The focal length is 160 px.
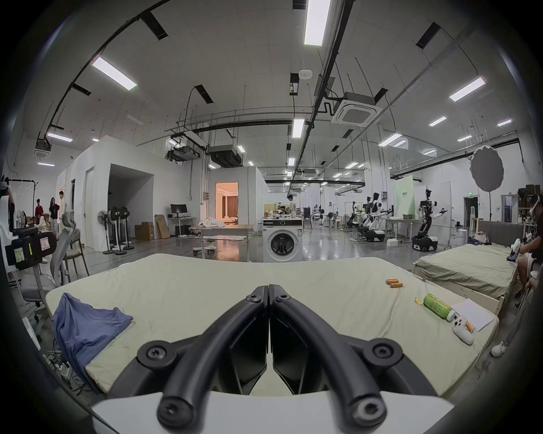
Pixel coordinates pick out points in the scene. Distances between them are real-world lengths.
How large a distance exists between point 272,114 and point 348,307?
24.546ft

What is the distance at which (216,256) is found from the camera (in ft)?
10.90

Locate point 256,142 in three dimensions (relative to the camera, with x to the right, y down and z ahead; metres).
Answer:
(-0.935, -4.573, 9.077)

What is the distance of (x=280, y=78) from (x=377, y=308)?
6119mm

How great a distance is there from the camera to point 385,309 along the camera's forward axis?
470 mm

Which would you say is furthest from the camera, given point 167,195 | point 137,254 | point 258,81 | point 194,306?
point 167,195

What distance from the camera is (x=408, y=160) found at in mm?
7454

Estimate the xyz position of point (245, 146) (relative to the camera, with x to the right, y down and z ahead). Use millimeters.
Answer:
(-1603, -4337, 9185)

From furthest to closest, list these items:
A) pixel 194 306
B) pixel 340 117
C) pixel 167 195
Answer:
pixel 167 195 → pixel 340 117 → pixel 194 306

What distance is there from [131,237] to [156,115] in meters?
5.43

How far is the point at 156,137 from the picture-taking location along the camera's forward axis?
253.02 inches

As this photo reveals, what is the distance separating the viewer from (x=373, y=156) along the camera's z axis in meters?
6.29

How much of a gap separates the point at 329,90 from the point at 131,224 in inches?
311.47

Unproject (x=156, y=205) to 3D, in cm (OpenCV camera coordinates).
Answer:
(-423.3, -44.4, 490.8)

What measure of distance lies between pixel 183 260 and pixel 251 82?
581.3 centimetres

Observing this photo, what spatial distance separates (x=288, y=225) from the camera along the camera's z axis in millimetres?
2353

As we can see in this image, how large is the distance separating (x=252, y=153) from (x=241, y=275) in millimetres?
9381

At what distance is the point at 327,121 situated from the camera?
6.68 m

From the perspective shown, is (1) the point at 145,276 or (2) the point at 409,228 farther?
(2) the point at 409,228

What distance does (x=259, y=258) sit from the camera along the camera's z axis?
3.32m

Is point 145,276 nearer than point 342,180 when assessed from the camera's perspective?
Yes

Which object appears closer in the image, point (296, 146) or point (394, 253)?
point (394, 253)

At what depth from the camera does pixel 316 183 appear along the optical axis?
8.82m
